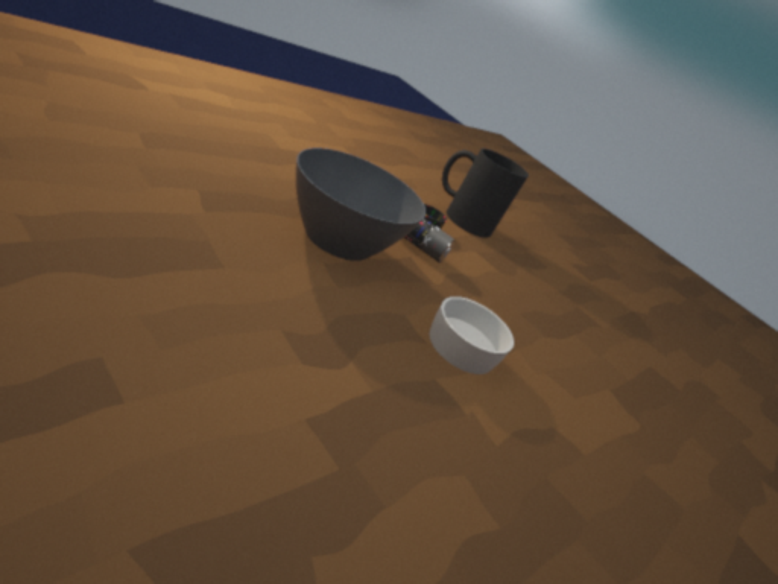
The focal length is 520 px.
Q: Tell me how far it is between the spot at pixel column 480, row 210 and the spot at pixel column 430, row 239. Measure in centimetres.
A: 15.1 cm
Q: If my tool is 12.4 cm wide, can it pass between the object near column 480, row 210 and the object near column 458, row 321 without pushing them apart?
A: Yep
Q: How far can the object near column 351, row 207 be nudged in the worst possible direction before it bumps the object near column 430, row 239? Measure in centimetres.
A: 3.4 cm
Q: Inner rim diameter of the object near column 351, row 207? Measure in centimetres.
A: 13.6 cm
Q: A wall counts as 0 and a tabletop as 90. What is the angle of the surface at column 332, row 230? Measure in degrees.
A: 26°
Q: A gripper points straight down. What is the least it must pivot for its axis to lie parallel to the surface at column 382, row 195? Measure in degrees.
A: 22°
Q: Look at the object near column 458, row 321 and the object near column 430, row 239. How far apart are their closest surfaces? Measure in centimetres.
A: 10.4 cm
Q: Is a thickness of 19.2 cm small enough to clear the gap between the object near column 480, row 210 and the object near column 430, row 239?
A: Nope
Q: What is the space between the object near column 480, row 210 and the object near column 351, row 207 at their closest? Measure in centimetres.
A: 17.1 cm
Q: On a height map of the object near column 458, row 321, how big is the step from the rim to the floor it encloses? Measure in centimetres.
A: 2.3 cm
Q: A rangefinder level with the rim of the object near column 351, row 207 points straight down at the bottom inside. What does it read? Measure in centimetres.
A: 6.2 cm
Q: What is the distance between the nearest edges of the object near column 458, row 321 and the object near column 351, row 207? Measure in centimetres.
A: 7.6 cm
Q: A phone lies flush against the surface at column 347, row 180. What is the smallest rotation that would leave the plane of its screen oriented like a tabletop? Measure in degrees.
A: 67°
